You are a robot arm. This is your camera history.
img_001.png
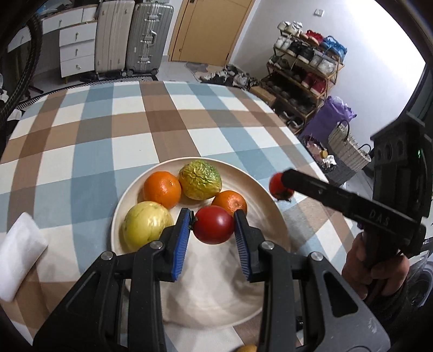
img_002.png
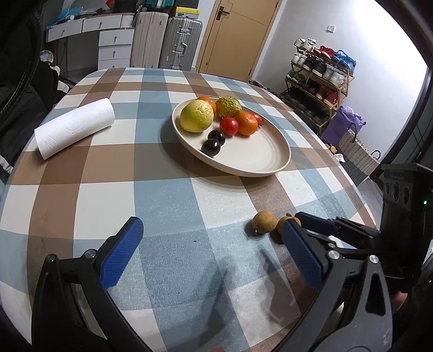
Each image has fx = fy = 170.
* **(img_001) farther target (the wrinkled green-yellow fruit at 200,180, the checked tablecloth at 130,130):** checked tablecloth
